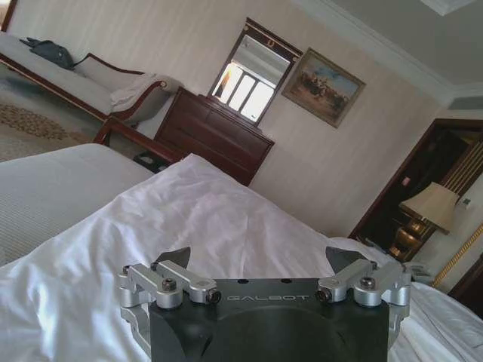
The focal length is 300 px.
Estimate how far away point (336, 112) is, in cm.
354.1
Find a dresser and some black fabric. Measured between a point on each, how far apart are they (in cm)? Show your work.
Dresser: pixel (197, 127), depth ~ 315.6 cm
Black fabric: pixel (46, 49), depth ~ 307.7 cm
Gap across the image ~ 176.2 cm
Depth gap = 315.6 - 307.7 = 7.9 cm
Distance = sqrt(gap across the image**2 + depth gap**2) = sqrt(176.2**2 + 7.9**2) = 176.4 cm
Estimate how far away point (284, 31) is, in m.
3.329
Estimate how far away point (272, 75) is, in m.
3.425
